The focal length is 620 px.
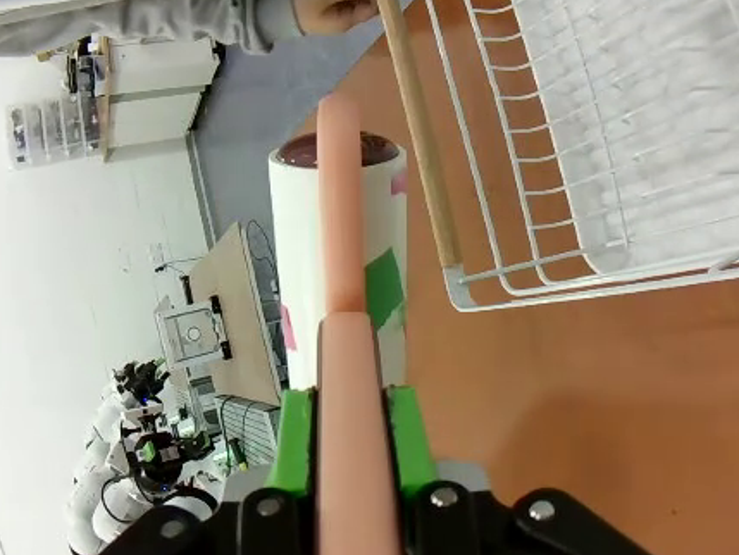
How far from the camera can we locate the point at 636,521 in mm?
465

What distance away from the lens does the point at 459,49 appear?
1.863 ft

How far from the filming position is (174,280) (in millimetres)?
5736

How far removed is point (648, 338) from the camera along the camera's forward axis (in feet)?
1.42

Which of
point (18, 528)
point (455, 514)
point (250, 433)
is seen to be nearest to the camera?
point (455, 514)

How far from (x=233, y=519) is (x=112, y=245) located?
5.88m

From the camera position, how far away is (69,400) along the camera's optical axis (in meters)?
5.14

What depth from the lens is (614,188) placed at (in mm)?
438

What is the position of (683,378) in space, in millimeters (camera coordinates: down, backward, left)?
(73, -408, -227)

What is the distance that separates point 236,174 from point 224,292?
2762mm

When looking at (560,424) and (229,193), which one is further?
(229,193)

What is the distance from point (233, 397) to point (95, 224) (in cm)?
361.0

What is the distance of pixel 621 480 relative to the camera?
476 mm

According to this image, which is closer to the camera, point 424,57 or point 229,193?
point 424,57

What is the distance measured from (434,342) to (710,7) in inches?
18.72

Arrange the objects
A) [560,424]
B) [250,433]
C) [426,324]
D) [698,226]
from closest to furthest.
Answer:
[698,226] → [560,424] → [426,324] → [250,433]

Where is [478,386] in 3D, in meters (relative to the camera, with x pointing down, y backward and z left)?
(0.116, -0.647, -0.115)

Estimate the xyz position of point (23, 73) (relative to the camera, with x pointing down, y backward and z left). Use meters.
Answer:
(-1.979, -5.142, 3.335)

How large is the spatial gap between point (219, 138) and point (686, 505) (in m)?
5.30

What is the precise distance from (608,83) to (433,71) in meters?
0.24

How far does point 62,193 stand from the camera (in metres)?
5.30

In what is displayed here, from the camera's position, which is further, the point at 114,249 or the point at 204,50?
the point at 114,249

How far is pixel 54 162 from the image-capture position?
527.4 cm
